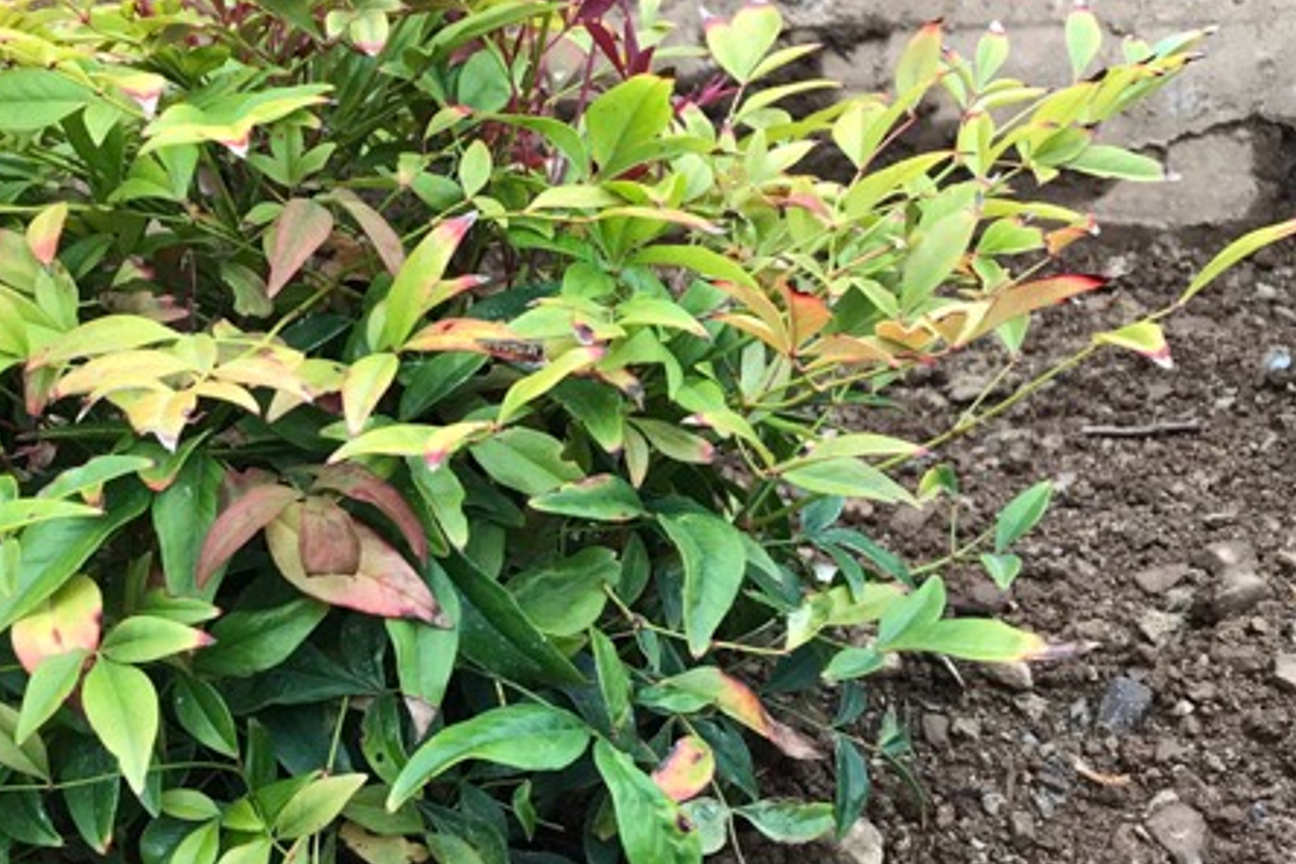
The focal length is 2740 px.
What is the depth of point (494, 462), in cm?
79.9
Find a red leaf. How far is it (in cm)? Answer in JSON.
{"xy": [360, 585], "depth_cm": 75.0}
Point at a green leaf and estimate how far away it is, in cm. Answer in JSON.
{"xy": [497, 745], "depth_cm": 77.5}
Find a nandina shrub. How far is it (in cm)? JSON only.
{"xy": [302, 424], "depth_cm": 79.6}
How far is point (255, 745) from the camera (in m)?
0.801
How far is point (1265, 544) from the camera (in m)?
1.042
